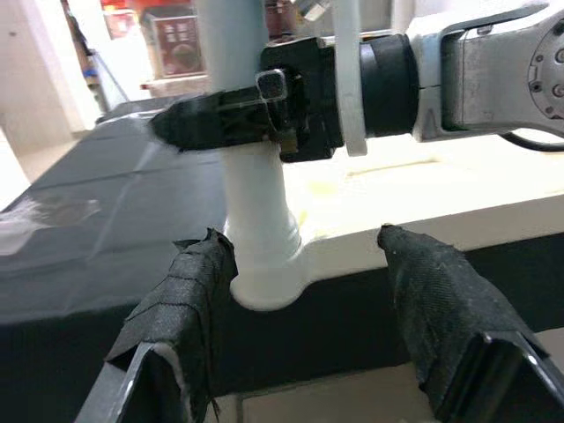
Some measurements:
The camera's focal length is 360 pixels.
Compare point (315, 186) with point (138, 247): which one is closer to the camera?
Point (138, 247)

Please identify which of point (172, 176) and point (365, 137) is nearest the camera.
Point (365, 137)

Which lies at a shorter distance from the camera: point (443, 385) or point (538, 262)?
Point (443, 385)

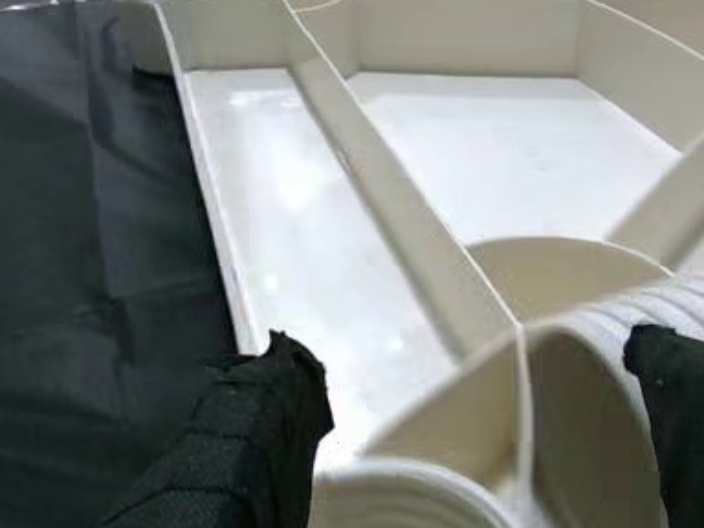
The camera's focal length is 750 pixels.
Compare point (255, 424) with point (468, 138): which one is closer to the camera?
Point (255, 424)

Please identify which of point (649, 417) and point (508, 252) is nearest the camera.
Point (649, 417)

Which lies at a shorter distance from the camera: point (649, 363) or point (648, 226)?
Point (649, 363)

